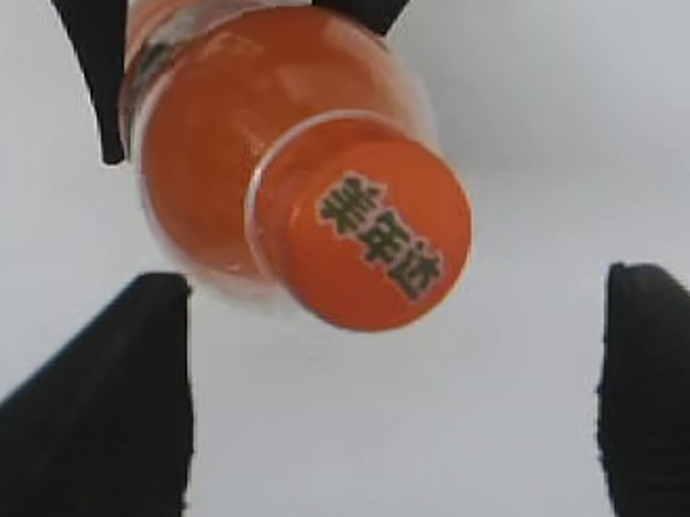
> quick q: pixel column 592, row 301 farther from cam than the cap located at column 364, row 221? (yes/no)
Yes
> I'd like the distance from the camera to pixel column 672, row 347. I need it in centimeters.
9.7
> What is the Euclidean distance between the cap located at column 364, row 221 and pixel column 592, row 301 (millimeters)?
297
